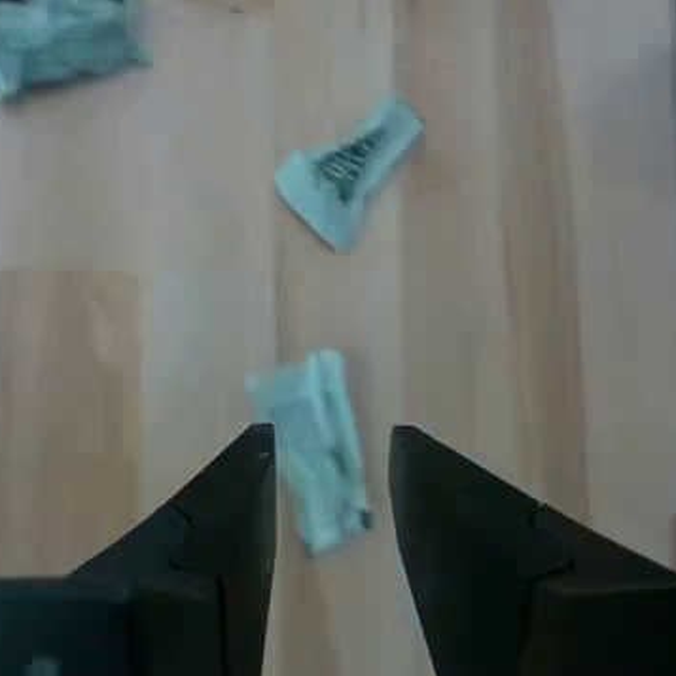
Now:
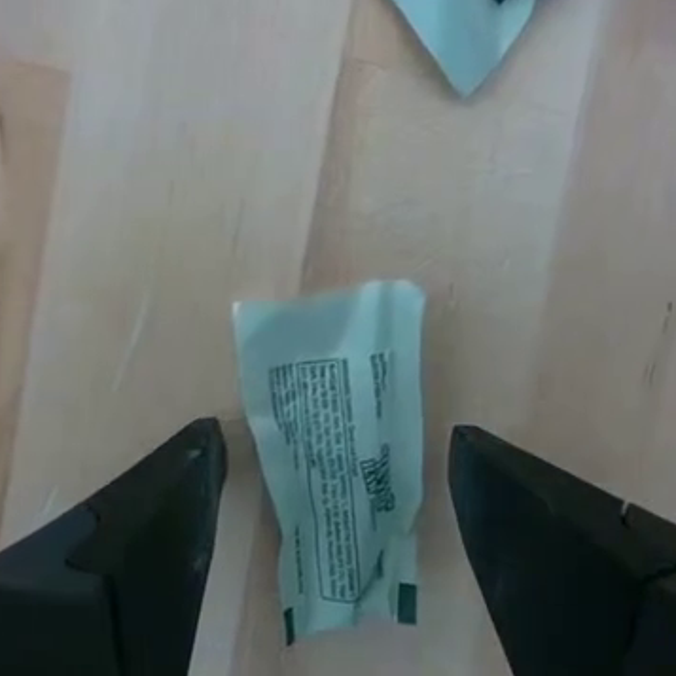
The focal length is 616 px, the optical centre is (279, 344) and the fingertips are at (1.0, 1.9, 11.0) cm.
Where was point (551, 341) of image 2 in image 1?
[406, 368]
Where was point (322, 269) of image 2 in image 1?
[287, 352]
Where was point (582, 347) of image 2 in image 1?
[420, 369]
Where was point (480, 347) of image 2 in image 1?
[373, 376]
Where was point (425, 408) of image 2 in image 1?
[354, 414]
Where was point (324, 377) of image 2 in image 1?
[299, 408]
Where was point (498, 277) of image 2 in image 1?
[374, 339]
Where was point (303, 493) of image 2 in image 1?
[296, 472]
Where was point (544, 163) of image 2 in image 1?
[382, 278]
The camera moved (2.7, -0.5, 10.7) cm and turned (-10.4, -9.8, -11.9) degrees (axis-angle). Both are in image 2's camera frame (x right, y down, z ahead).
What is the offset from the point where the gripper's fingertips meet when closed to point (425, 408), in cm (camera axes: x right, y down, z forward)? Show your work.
Same point in image 1: (354, 414)
Lens distortion: too large to triangulate
Depth by eye ≈ 9.6 cm
Right of the camera = (x − centre x) × depth ÷ focal length = (425 − 279) × 9.6 ÷ 616 = 2.3 cm
Down from the camera = (y − centre y) × depth ÷ focal length = (408 − 344) × 9.6 ÷ 616 = 1.0 cm
Offset = (right, down, depth) − fingertips = (2.3, 1.0, 9.6) − (1.0, 1.9, 11.0) = (1.3, -0.9, -1.4) cm
Would the fingertips close on that exact spot? maybe
